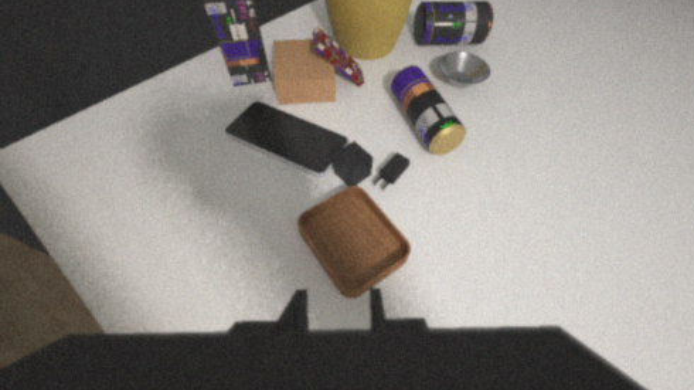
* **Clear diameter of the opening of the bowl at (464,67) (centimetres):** 8 cm
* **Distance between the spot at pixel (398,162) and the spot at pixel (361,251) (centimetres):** 13 cm
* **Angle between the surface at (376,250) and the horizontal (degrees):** 0 degrees
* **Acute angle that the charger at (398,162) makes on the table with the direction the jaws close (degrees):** 53 degrees
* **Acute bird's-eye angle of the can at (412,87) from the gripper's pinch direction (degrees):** 70 degrees
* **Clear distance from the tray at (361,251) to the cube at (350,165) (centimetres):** 1 cm
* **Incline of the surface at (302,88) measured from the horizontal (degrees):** 90 degrees
